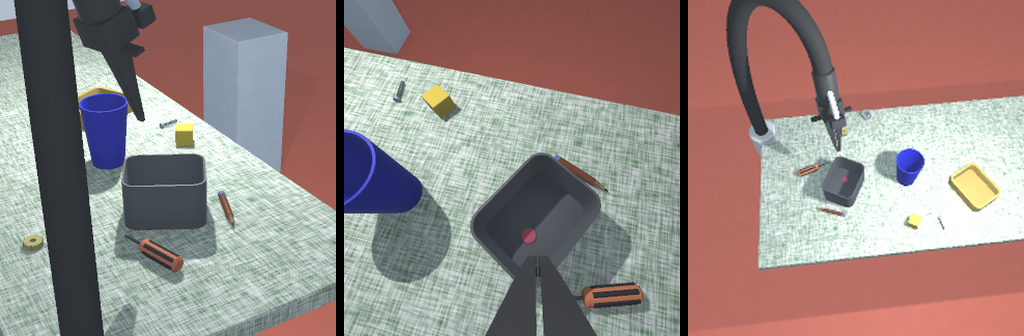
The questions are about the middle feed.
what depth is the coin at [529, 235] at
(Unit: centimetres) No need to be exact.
It's about 28 cm away.
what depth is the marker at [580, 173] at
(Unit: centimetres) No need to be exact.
It's about 29 cm away.
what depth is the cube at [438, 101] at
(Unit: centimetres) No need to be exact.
It's about 33 cm away.
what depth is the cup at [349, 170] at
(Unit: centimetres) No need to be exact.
It's about 27 cm away.
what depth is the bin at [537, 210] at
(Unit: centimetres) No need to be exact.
It's about 29 cm away.
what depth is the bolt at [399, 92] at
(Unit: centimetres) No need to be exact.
It's about 37 cm away.
